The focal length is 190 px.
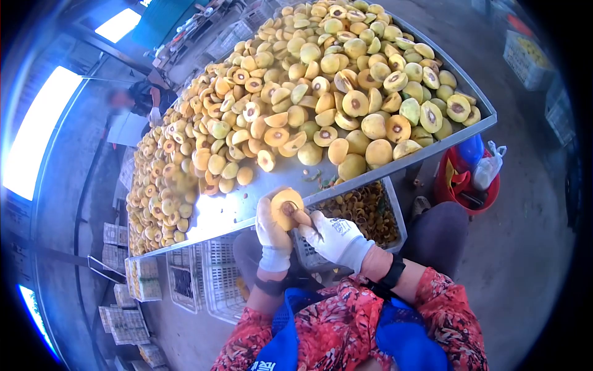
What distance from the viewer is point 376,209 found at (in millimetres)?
712

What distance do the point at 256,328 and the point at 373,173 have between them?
15.53 inches

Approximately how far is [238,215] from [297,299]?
13.89 inches

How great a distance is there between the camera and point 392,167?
1.197 feet

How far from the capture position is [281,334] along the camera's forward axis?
23.1 cm

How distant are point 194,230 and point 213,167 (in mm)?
323

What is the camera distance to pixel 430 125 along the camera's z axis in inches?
13.26

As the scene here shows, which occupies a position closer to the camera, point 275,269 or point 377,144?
point 275,269

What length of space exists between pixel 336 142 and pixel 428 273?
347 millimetres

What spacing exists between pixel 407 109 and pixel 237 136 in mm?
488

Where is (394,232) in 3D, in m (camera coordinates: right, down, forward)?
(0.410, 0.192, 0.655)

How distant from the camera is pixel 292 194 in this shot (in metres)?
0.369

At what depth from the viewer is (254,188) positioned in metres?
0.595

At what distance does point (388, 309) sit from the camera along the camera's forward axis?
0.216m

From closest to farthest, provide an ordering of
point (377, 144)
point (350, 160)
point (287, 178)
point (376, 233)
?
1. point (377, 144)
2. point (350, 160)
3. point (287, 178)
4. point (376, 233)

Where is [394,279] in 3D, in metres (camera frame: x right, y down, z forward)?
(0.173, 0.160, 0.252)

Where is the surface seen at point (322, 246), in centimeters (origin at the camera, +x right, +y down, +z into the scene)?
(5.6, 10.8, 31.6)

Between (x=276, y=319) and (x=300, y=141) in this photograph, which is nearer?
(x=276, y=319)

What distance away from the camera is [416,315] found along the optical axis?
19.5cm

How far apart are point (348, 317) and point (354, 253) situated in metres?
0.113

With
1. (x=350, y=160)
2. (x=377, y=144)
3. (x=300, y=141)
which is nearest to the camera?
(x=377, y=144)

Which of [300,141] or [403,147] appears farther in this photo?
[300,141]

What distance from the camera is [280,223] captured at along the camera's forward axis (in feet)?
1.162
